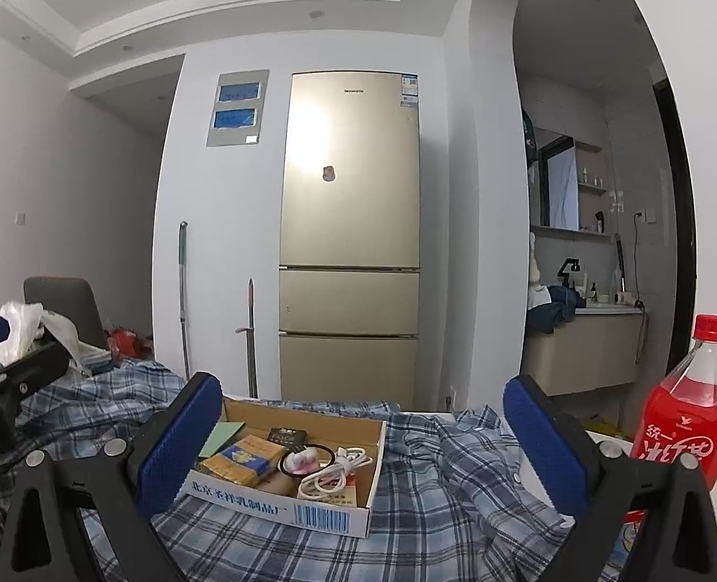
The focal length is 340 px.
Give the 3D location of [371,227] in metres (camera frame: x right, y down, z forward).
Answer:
(0.047, -0.233, 1.218)

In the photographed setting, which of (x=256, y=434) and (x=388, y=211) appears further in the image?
(x=388, y=211)

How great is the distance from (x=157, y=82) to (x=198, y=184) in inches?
51.99

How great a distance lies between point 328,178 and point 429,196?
727mm

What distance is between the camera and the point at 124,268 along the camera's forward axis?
2899 millimetres

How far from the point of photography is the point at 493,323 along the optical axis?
1.323 meters

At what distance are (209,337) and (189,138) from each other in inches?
46.83

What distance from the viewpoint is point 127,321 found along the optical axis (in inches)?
116.37

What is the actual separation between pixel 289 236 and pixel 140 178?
2.987m

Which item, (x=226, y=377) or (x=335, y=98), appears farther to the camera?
(x=226, y=377)

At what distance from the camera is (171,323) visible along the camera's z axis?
175.2 cm

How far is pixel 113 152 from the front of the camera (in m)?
2.476

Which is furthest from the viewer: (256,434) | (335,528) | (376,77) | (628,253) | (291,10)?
(628,253)

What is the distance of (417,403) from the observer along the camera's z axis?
1802 mm

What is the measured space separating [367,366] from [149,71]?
2.606 metres

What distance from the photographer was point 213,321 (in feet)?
5.757

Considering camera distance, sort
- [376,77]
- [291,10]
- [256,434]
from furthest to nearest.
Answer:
[291,10] > [376,77] > [256,434]

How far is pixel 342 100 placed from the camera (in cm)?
118.3

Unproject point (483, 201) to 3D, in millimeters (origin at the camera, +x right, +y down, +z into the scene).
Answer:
(518, -370, 1290)

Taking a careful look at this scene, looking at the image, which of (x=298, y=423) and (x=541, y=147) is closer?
(x=298, y=423)

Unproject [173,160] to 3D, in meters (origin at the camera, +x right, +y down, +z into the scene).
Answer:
(-1.118, -0.775, 1.692)

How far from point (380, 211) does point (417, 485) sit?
1.026 metres

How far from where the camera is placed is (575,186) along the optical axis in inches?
66.43
